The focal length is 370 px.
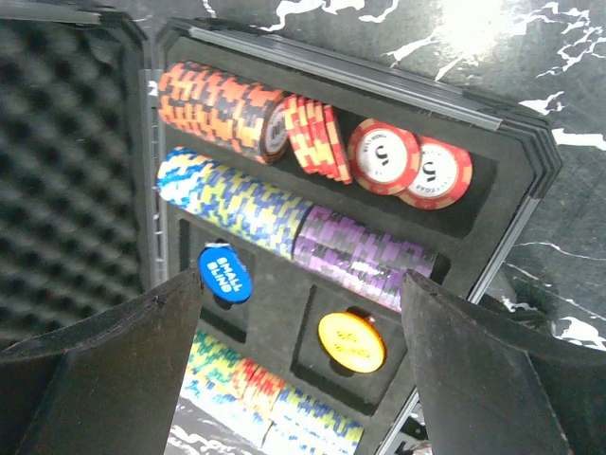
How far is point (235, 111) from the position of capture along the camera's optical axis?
0.181 metres

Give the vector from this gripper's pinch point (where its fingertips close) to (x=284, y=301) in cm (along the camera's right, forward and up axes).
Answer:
(-1.1, 9.6, -2.7)

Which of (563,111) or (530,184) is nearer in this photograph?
(530,184)

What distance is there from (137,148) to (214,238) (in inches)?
3.12

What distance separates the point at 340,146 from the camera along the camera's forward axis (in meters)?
0.167

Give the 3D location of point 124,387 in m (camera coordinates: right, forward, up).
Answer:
(-0.042, 0.086, -0.036)

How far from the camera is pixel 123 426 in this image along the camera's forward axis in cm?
8.5

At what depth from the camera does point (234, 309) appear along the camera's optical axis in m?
0.295

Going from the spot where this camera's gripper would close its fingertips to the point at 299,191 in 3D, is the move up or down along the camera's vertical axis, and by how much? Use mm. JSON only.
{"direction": "up", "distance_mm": 41}

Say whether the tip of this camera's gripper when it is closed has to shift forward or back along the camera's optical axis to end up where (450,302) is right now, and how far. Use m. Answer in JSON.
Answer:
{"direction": "back", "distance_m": 0.042}

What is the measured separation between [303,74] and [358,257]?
0.092 metres

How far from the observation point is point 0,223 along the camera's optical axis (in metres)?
0.211

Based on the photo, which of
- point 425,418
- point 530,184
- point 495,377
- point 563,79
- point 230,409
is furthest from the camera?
point 230,409

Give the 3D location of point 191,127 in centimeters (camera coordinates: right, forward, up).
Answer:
(-6.0, 19.9, 5.6)

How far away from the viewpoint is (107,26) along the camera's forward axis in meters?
0.183

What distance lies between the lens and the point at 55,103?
0.656 ft

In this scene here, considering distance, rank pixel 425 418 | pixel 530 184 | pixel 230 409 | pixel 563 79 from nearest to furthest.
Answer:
pixel 425 418 → pixel 530 184 → pixel 563 79 → pixel 230 409

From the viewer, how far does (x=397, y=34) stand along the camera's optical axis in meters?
0.195

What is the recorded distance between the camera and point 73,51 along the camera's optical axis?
190mm

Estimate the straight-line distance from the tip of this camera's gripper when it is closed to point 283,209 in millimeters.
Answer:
59

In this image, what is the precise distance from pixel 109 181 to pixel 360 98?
6.85 inches

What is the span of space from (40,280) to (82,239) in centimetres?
3.7

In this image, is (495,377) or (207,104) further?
(207,104)

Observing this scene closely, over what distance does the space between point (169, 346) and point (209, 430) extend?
1.517 feet

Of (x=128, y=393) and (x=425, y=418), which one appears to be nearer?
(x=128, y=393)

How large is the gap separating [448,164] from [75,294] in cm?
26.6

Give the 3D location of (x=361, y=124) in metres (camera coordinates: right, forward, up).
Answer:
(0.029, 0.188, 0.054)
